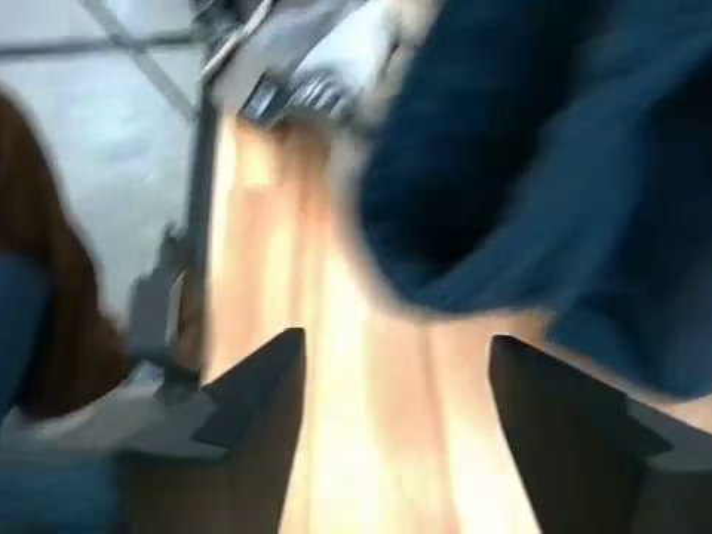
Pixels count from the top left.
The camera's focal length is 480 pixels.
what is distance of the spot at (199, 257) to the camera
33.1cm
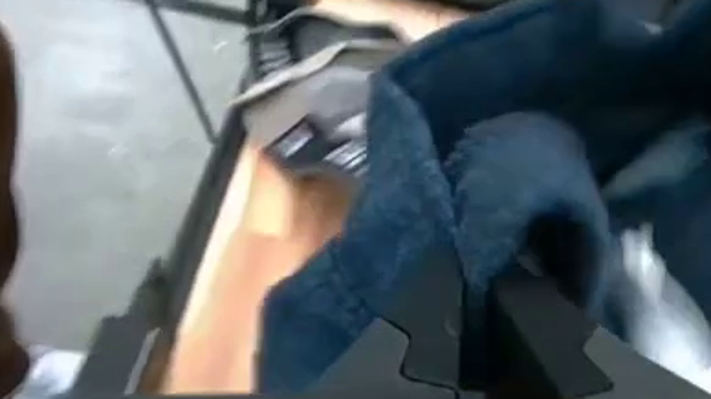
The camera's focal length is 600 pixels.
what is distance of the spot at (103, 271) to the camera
114.7cm
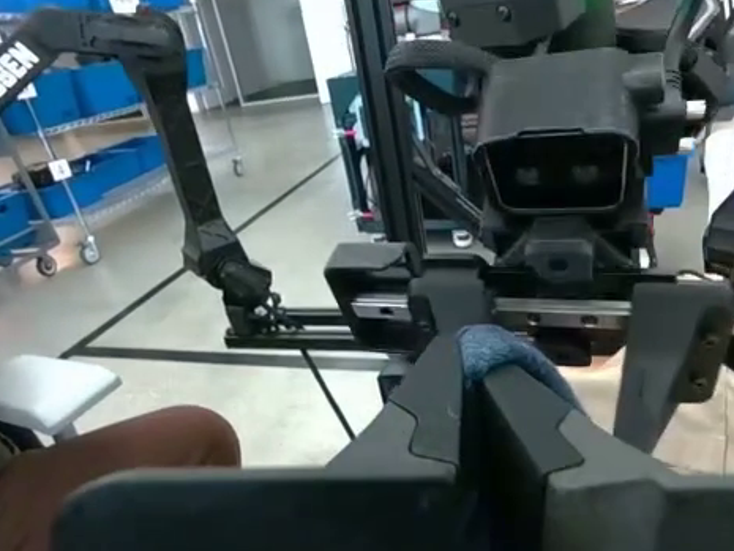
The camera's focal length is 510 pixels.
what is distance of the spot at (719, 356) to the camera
15.6cm
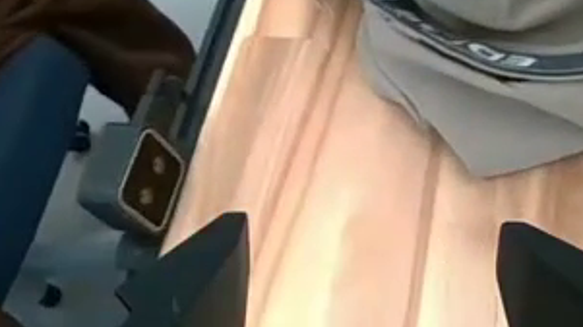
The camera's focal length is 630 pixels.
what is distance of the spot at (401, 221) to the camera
31.4cm
